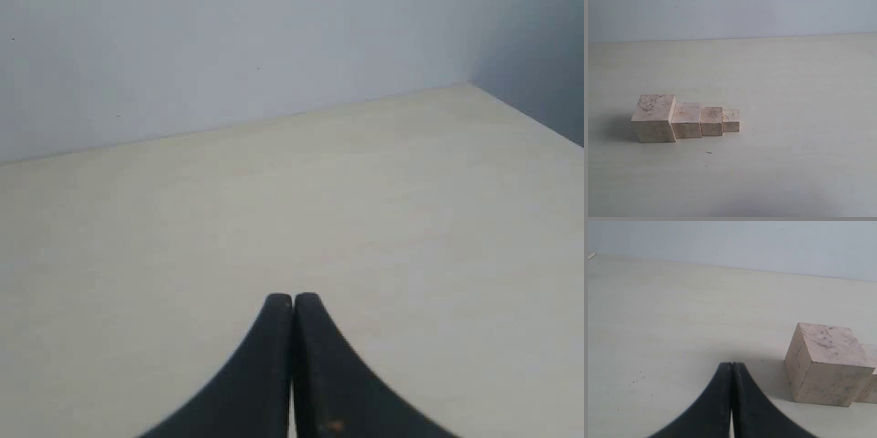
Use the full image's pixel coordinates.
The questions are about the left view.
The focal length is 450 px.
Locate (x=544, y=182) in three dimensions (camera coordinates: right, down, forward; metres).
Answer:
(0.261, -0.019, 0.466)

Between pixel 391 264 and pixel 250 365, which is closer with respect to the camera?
pixel 250 365

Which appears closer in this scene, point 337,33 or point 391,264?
point 391,264

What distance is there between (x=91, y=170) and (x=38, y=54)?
0.154 meters

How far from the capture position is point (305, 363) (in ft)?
0.282

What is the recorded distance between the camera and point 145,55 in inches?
22.86

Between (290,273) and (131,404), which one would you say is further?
(290,273)

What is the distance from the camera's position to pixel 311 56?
62.2 centimetres

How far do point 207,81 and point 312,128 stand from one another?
0.515 feet

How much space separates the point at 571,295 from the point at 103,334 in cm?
35.8

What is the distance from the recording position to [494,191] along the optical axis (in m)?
0.460

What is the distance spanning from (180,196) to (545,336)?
37.4 cm

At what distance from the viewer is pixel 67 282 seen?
0.405 m

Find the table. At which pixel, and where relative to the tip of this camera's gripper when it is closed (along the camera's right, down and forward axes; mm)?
(183, 209), offset (-116, -23, 367)

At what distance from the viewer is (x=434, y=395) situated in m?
0.285

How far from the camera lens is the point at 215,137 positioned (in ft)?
2.065

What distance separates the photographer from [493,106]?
630 millimetres

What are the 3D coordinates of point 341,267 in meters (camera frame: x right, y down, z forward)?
(0.043, 0.057, 0.388)
